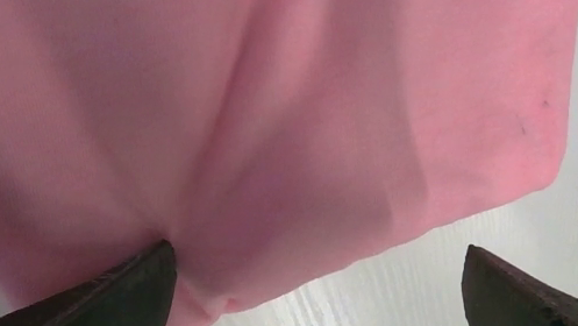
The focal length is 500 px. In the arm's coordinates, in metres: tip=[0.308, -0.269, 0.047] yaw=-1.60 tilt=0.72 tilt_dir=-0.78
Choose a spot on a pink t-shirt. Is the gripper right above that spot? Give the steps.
Pink t-shirt: at (258, 86)
Spot straight below the gripper: (301, 242)
Error right in the image ≈ -0.010 m
Error up in the image ≈ 0.048 m
Image right, in the arm's axes = (cos(yaw), sin(yaw)) = (cos(-1.60), sin(-1.60)) = (-0.029, -1.000)
Image up, in the arm's axes = (-sin(yaw), cos(yaw)) = (1.000, -0.029)
Move = error right × image right + error up × image up = -0.010 × (-0.029, -1.000) + 0.048 × (1.000, -0.029) = (0.048, 0.009) m
Goal = tip + move = (0.308, -0.269) + (0.048, 0.009) = (0.356, -0.260) m
Distance to move = √(0.048² + 0.009²) = 0.049 m
Lined up (within 0.02 m)? 0.049 ≥ 0.02, so no
